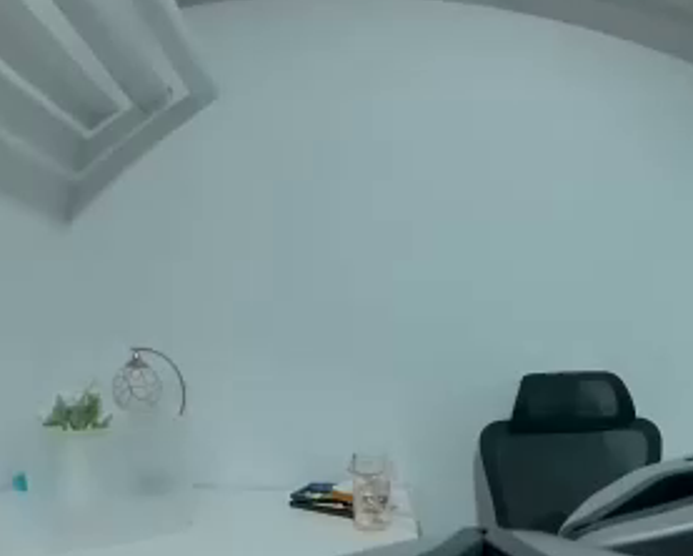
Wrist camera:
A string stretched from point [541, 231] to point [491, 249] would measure 17.7 cm.
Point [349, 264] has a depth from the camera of 112.7 cm.
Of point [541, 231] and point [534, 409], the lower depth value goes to point [534, 409].
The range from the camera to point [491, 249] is 107.7 cm.
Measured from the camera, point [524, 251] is 106.2 cm away.
